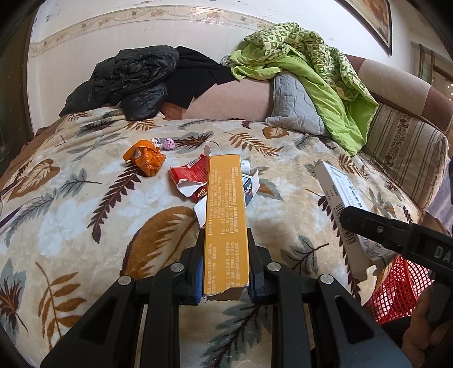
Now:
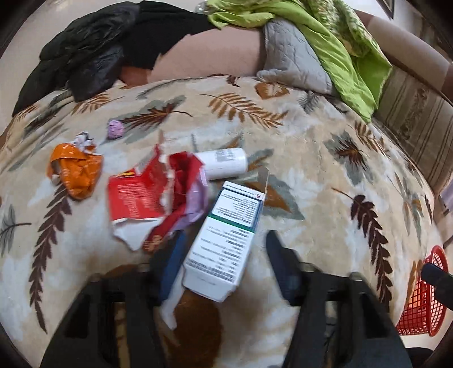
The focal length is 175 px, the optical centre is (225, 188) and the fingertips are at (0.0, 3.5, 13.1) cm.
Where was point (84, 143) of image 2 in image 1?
[156, 145]
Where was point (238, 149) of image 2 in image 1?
[247, 161]
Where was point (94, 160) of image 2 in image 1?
[162, 155]
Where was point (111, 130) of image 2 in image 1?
[167, 143]
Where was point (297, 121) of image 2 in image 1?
[288, 152]
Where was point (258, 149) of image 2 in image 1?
[258, 165]
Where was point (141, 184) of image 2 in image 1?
[192, 171]
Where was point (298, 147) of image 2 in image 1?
[286, 168]
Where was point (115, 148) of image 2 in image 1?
[170, 155]
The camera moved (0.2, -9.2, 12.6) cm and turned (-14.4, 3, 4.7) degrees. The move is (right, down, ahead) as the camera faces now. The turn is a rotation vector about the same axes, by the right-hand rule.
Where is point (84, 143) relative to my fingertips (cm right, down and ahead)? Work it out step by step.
In image 1: (156, 145)
Lens distortion: too large to triangulate
Depth ~ 14.0 cm
Right of the camera ~ -15.5 cm
Down from the camera ~ -4.9 cm
Offset = (right, down, depth) - fingertips = (-15.5, -4.9, 14.0) - (0.0, 3.5, 13.1) = (-15.5, -8.4, 0.9) cm
Is that point where the fingertips would close? no
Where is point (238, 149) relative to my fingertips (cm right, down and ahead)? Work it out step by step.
In image 1: (247, 161)
Lens distortion: small
With the camera's turn undone = (247, 161) rotated by (14.4, -3, -4.7) degrees = (235, 112)
Shift in y = 112 - 149 = -37 px
Pixels from centre = 112 - 188 = -76 px
Depth = (focal length * move down - pixels from centre * move ahead) / shift = (175 * (-9.2) - (-76) * 12.6) / (-37) = (-1610 - (-957.6)) / (-37) = -652.4 / (-37) = 17.6 cm
Right of the camera = (x - centre x) * depth / focal length = (238 - 225) * 17.6 / 175 = 1.3 cm
Down from the camera = (y - centre y) * depth / focal length = (149 - 188) * 17.6 / 175 = -3.9 cm
Offset = (right, down, depth) - fingertips = (1.3, -3.9, 17.6) - (0.0, 3.5, 13.1) = (1.3, -7.4, 4.5) cm
Is that point where the fingertips would close? no
